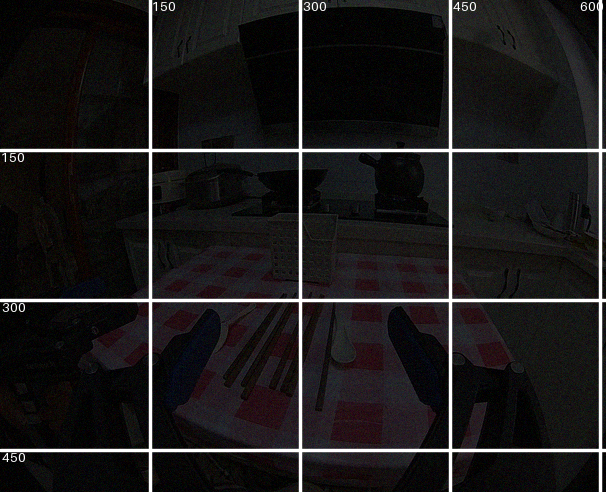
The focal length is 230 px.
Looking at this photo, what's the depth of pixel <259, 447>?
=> 0.179 meters
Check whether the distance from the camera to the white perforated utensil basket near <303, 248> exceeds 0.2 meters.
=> yes
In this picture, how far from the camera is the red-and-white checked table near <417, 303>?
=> 0.431 meters
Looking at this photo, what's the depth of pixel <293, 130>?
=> 1.108 meters
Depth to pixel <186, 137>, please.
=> 1.349 meters
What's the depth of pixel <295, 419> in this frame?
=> 0.216 meters
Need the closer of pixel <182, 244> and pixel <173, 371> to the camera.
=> pixel <173, 371>
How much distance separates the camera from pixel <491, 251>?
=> 0.588 meters
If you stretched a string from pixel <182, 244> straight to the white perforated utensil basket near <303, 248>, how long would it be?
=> 0.645 meters
